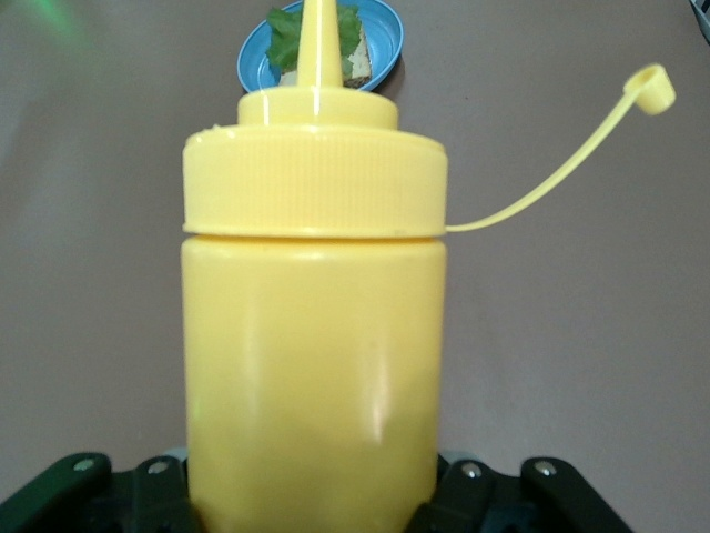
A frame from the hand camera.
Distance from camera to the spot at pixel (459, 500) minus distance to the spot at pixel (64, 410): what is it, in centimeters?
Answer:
around -27.2 centimetres
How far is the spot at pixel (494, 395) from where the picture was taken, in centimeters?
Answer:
around 31.4 centimetres
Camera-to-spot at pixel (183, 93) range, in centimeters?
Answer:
around 53.8 centimetres
